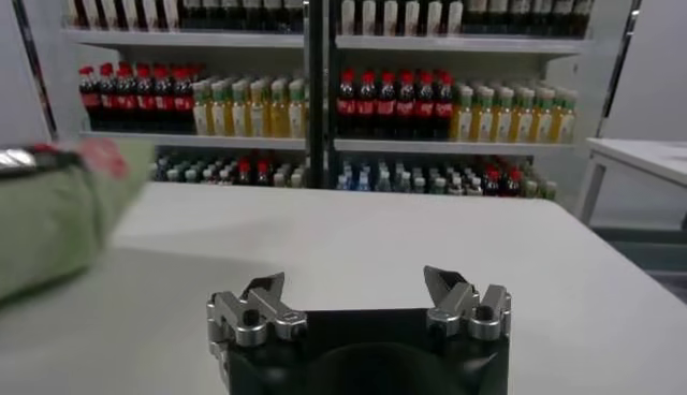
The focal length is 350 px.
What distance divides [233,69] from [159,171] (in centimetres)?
54.5

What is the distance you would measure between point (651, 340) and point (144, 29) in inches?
62.34

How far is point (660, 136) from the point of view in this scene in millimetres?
1823

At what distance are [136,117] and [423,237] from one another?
131.0cm

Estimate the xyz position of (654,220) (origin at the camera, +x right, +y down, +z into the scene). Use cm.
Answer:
(178.4, 12.5, 202.6)

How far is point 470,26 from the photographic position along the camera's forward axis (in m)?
1.218

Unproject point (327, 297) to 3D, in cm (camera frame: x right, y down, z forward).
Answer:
(-2.1, 10.4, 37.0)

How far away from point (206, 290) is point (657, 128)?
2.317m

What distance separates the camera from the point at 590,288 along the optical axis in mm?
390

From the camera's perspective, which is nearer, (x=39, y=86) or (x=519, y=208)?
(x=519, y=208)

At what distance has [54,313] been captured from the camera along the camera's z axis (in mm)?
341

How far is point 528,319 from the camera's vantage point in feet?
1.133

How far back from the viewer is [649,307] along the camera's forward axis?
1.190 feet

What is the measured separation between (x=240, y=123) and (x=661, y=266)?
2.266m

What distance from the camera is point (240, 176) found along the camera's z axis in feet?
4.577

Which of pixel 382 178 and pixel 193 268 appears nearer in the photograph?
pixel 193 268

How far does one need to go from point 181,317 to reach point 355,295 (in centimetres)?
17.4

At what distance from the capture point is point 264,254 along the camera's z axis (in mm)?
444

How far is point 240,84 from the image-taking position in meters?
1.311

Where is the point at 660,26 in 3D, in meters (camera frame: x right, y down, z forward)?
(1.474, -0.812, 1.646)

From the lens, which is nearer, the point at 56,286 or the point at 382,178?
the point at 56,286

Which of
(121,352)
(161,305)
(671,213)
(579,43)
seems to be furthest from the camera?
(671,213)

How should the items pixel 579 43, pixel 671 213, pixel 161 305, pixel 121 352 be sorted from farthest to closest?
1. pixel 671 213
2. pixel 579 43
3. pixel 161 305
4. pixel 121 352
